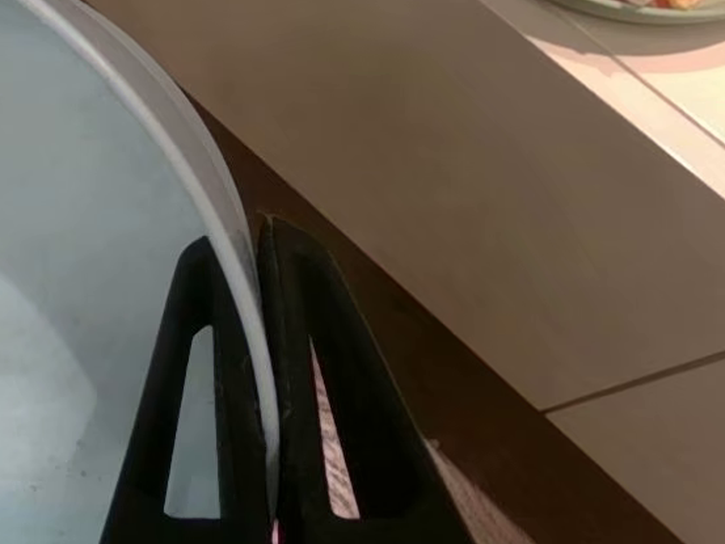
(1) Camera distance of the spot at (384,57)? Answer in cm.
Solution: 44.4
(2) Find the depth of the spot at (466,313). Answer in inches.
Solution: 23.8
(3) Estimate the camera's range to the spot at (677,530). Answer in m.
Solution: 0.628
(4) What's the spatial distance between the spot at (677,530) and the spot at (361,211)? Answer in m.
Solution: 0.306
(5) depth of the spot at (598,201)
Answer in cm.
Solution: 41.7
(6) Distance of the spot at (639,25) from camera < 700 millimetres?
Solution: Yes
